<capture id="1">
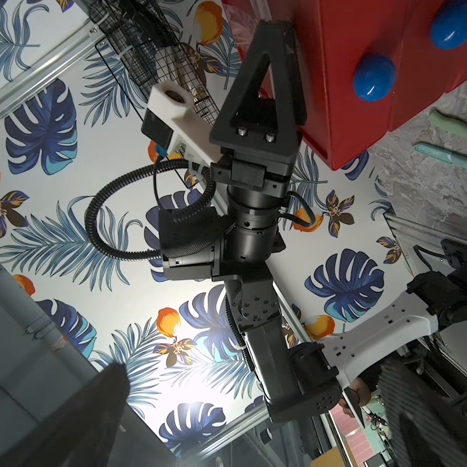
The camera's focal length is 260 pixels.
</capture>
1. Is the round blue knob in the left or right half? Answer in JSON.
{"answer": "right"}
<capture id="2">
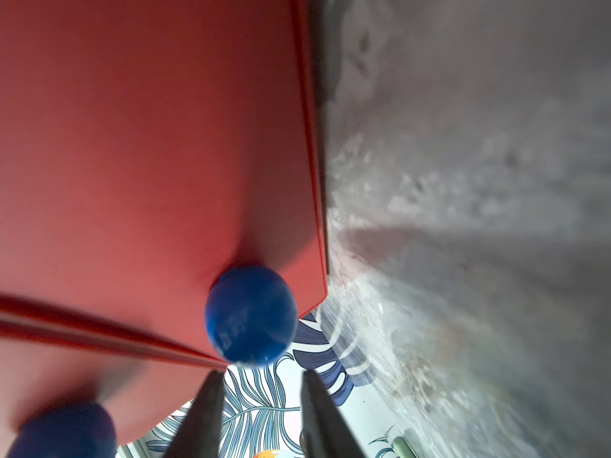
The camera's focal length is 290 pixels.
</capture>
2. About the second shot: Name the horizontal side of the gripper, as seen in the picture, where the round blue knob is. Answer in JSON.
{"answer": "left"}
